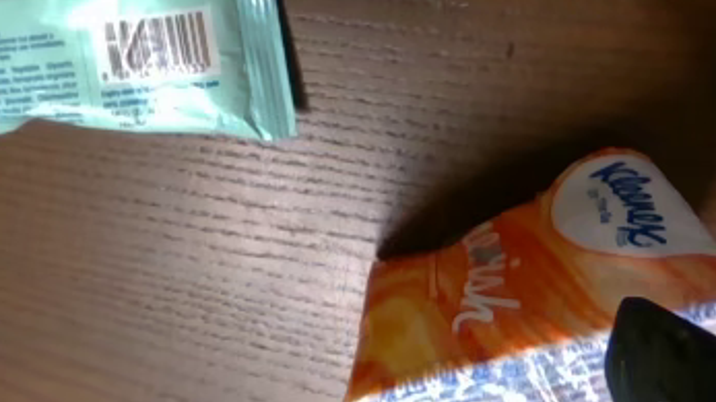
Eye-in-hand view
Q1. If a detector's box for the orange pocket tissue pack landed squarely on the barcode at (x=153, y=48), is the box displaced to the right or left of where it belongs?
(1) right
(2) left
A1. (2)

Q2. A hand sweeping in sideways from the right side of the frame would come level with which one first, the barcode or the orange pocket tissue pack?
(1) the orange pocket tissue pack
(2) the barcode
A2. (1)

